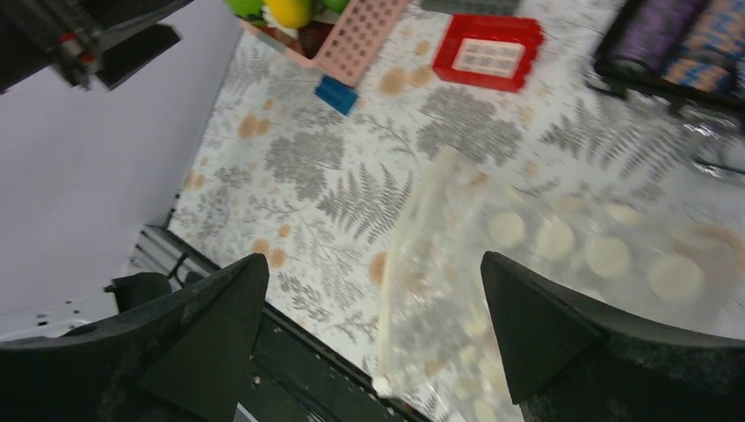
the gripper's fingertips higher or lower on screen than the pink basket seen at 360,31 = lower
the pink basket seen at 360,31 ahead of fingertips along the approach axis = 391mm
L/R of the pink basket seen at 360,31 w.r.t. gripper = left
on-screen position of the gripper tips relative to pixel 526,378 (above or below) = above
